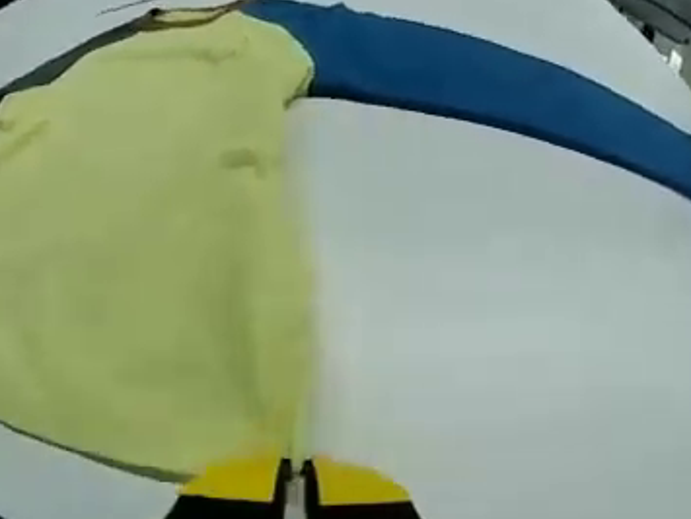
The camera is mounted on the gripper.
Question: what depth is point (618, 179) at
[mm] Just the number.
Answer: 204

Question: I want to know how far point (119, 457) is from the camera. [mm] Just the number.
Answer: 125

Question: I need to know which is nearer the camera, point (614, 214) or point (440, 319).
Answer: point (440, 319)

